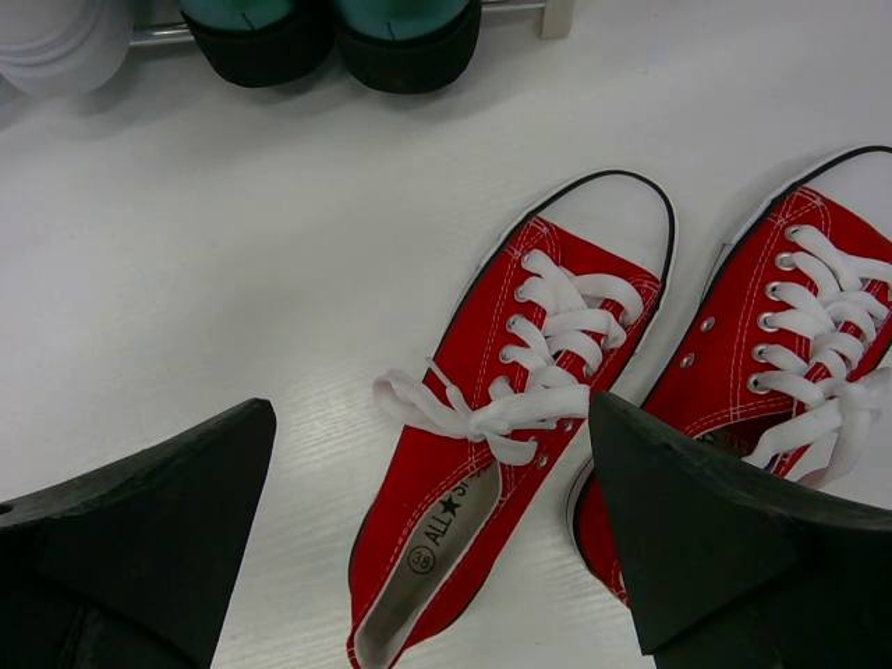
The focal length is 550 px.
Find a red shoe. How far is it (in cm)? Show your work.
Position in the image: (567, 289)
Endpoints: (353, 599), (631, 173)
Size in pixels = sqrt((631 - 353)**2 + (599 - 173)**2) = 509 px
Real size ~ 23.0 cm
Distance from the camera = focal length * real size / size in pixels = 550 * 23.0 / 509 = 24.9 cm
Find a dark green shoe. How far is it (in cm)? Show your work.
Position in the image: (404, 48)
Endpoints: (340, 47), (474, 47)
Size in pixels = 474 - 340 = 134 px
Real size ~ 6.7 cm
Distance from the camera = focal length * real size / size in pixels = 550 * 6.7 / 134 = 27.5 cm
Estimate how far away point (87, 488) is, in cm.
8.6
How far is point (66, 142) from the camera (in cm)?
32.8
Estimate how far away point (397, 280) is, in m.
0.303
